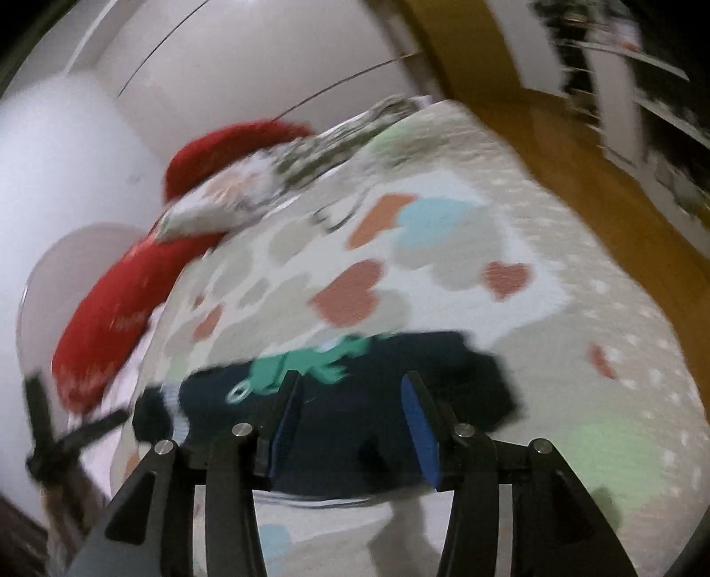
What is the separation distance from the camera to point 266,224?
0.60 metres

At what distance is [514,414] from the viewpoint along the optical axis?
0.14 meters

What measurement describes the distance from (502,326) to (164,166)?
109.28 inches

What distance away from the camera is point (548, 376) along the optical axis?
0.15m

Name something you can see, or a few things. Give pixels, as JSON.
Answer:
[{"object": "wooden floor", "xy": [577, 147]}]

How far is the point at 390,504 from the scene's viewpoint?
0.482ft

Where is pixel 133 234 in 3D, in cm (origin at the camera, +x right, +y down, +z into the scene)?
(-159.5, -52.2, 148.4)

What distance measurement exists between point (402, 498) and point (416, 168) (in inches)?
17.20

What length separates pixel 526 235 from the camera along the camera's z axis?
219mm

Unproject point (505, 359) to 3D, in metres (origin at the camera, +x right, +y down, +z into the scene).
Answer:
(0.111, 0.039, 0.171)

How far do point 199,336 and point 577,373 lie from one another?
526 millimetres

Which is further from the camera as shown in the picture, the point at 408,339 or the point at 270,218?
the point at 270,218

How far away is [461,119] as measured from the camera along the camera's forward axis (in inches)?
12.40

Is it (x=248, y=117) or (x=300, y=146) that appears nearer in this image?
(x=300, y=146)

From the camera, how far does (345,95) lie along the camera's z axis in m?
1.55

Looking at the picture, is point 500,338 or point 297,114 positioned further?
point 297,114

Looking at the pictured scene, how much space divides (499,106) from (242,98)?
2281 millimetres

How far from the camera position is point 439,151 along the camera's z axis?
37.1 cm
